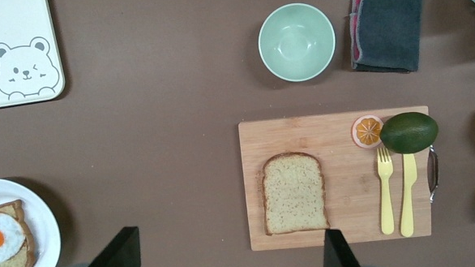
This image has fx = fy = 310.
lateral delta fingertips to the orange slice
(Unit: cm) Round it. Answer in a sentence. -> The sideways correction needed to align the end effector with the orange slice is 20 centimeters right.
62 centimeters forward along the gripper axis — would that still leave it short of the orange slice? -> no
Looking at the image, does the wooden cutting board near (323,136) sit to the right of the end effector? -> yes
